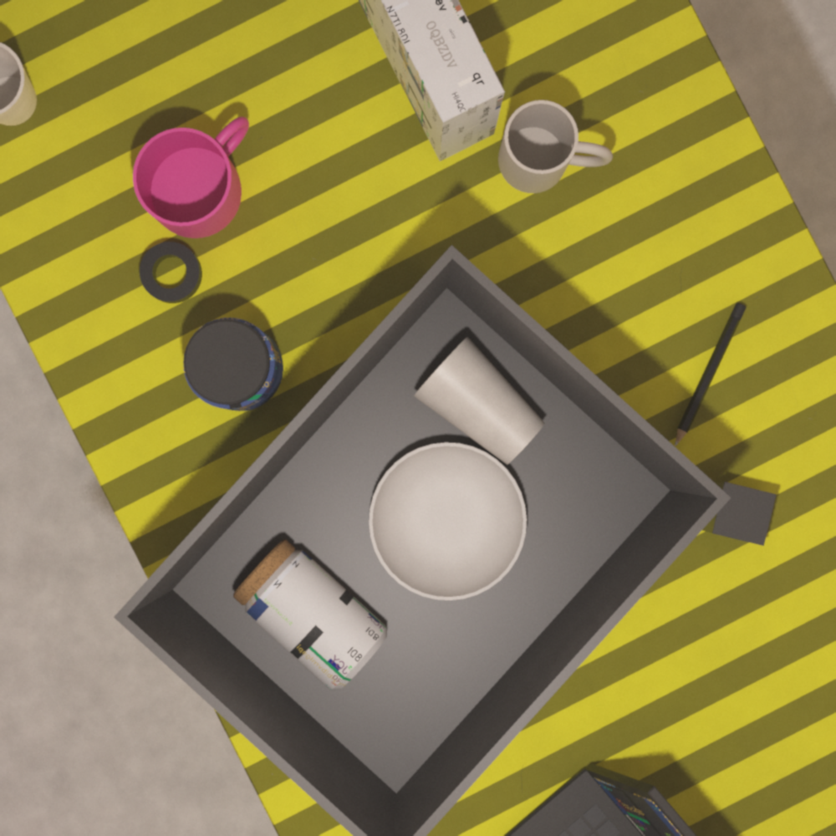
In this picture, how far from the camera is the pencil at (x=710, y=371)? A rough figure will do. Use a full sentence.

In this image, the depth of the pencil at (x=710, y=371) is roughly 1.4 m.

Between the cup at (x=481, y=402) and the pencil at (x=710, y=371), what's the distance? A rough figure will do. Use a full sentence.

The cup at (x=481, y=402) and the pencil at (x=710, y=371) sit about 0.2 m from each other.

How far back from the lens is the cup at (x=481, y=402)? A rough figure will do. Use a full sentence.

Along the camera's viewing axis, the cup at (x=481, y=402) is 1.3 m out.

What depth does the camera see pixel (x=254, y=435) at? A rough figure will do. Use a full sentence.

The photo places pixel (x=254, y=435) at a depth of 1.4 m.

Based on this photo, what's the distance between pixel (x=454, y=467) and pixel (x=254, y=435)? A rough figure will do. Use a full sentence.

The distance from pixel (x=454, y=467) to pixel (x=254, y=435) is 0.2 m.

